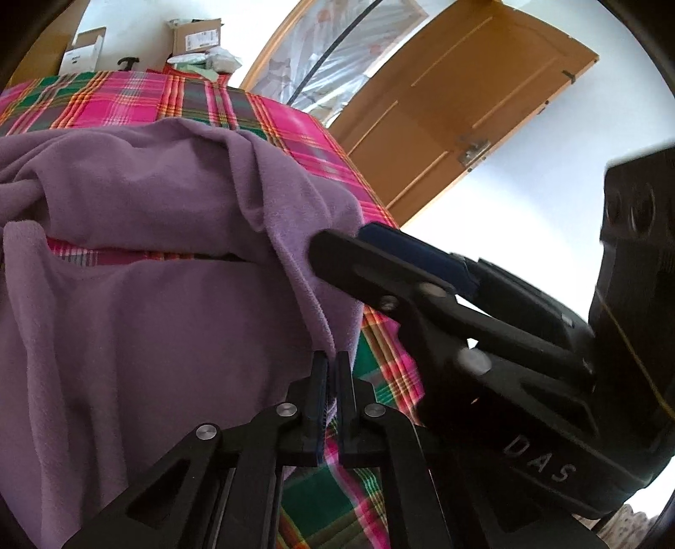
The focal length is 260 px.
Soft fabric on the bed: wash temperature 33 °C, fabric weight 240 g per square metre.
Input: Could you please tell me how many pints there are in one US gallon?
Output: There are 8 US pints in one US gallon.
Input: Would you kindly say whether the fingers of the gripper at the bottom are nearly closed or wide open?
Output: The fingers of the bottom gripper are nearly closed, with their tips close together.
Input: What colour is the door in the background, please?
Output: The door is brown.
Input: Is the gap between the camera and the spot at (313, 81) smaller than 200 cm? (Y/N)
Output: Y
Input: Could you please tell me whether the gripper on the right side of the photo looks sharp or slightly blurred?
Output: The gripper on the right looks slightly blurred.
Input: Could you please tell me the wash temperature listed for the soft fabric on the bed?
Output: The listed wash temperature is 33 °C.
